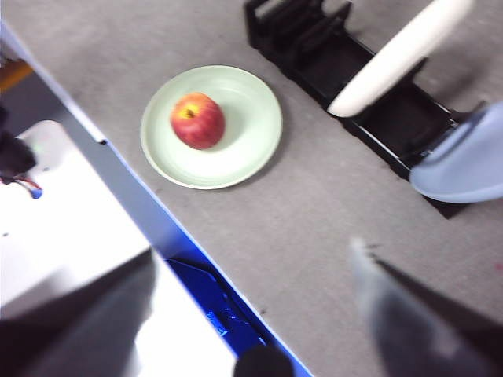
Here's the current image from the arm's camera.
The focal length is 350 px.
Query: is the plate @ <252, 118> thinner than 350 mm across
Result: yes
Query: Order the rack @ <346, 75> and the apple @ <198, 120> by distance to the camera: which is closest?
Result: The apple is closest.
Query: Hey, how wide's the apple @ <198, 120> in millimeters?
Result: 74 mm or so.
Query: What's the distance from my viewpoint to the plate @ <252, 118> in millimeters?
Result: I'd say 527 mm.
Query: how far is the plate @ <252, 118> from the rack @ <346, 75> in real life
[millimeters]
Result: Roughly 158 mm in a straight line.
